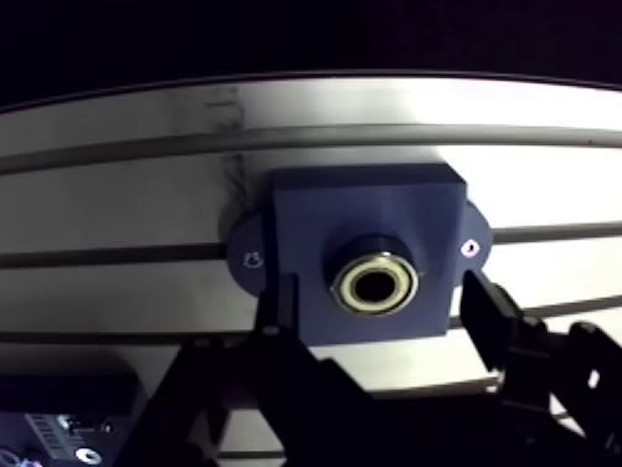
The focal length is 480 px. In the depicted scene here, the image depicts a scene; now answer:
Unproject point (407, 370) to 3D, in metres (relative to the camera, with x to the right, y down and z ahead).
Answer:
(0.054, 0.076, 0.253)

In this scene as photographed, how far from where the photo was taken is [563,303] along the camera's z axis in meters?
0.244

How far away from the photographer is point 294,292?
6.11 inches

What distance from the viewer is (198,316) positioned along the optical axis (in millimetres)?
227

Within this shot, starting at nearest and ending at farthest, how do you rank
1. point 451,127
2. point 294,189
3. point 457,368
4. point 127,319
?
point 294,189, point 451,127, point 127,319, point 457,368

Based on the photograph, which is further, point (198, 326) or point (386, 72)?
point (198, 326)

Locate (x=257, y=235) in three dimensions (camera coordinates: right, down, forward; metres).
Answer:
(-0.022, 0.001, 0.200)

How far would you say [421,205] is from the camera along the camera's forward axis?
0.180m

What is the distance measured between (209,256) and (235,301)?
0.085 ft

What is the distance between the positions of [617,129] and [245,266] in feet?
0.627

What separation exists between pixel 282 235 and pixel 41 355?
16.8 centimetres

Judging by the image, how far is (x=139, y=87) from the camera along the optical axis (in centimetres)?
17.7

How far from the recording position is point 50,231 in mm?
200

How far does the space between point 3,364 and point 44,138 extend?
15.2 centimetres

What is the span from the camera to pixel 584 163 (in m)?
0.202

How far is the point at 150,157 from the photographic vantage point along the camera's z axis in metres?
0.190

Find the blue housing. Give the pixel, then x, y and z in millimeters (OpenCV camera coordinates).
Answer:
(365, 267), at (21, 13, 180)

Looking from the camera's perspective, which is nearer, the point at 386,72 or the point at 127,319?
the point at 386,72
